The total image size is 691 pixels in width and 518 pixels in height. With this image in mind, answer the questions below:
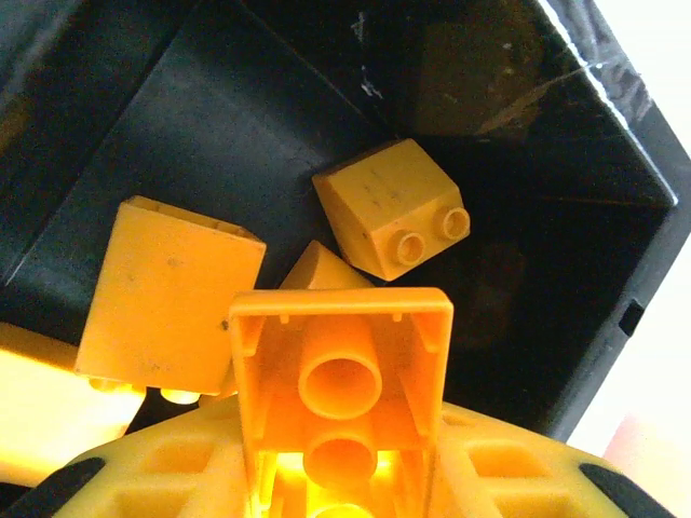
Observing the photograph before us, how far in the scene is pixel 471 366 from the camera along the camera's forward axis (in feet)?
0.38

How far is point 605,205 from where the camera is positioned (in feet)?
0.35

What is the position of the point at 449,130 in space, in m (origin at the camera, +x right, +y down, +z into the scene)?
(0.031, -0.036, 0.116)

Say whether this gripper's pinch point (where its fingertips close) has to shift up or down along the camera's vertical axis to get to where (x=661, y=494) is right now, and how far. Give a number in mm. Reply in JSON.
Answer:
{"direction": "down", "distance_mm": 65}

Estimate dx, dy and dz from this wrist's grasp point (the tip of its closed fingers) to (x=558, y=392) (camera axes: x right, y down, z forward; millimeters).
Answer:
(50, -4, 4)

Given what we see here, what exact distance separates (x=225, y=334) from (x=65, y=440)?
4.8 cm

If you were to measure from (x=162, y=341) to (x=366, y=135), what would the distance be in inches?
3.46

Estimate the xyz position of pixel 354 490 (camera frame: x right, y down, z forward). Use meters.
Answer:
(0.003, 0.042, 0.078)

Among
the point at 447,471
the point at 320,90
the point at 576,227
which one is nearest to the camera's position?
the point at 447,471

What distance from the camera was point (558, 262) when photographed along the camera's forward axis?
0.11m

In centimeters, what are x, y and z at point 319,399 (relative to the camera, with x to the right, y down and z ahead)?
(-0.3, 2.1, 6.5)

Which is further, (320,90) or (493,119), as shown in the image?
(320,90)

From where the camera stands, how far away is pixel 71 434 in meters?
0.10

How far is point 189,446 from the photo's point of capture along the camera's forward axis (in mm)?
71

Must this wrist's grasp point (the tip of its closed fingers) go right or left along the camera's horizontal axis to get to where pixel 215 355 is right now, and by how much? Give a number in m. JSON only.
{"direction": "left", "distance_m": 0.029}

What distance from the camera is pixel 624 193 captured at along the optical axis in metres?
0.10

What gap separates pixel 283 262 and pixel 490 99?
0.247 feet

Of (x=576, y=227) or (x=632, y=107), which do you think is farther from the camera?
(x=576, y=227)

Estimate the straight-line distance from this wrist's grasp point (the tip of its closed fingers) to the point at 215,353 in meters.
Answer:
0.03

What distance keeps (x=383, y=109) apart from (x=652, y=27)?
5.98 inches

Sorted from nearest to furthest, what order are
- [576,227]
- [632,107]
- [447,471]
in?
[447,471]
[632,107]
[576,227]

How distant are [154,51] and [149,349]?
77 mm

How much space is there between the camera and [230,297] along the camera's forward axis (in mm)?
96

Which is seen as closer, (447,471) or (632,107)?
(447,471)

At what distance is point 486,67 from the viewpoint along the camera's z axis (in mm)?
89

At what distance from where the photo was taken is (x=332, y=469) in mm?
71

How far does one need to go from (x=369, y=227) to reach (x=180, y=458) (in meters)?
0.07
